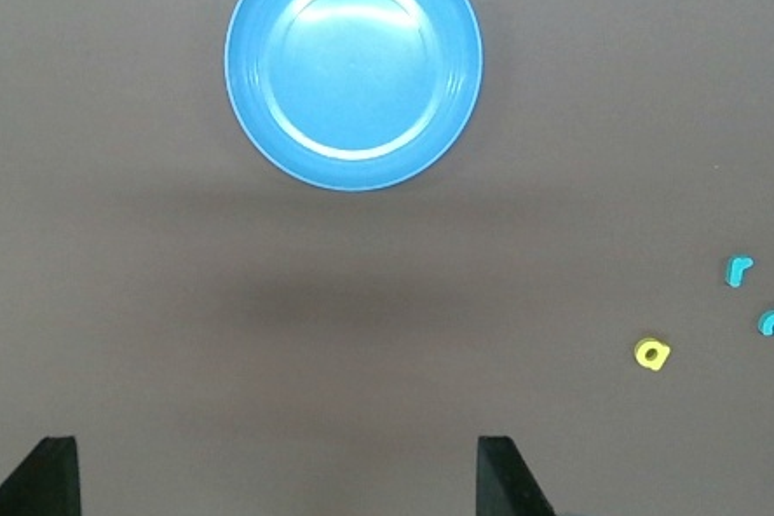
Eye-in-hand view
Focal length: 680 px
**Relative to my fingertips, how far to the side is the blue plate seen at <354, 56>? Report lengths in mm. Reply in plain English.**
Taken left-right from the claw, the blue plate seen at <354, 56> is located 35 millimetres to the right.

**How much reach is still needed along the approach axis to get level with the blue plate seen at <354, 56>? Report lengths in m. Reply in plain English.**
The gripper's remaining advance to be level with the blue plate seen at <354, 56> is 0.387 metres.

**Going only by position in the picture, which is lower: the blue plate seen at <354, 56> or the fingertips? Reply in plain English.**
In the picture, the fingertips appear lower than the blue plate seen at <354, 56>.

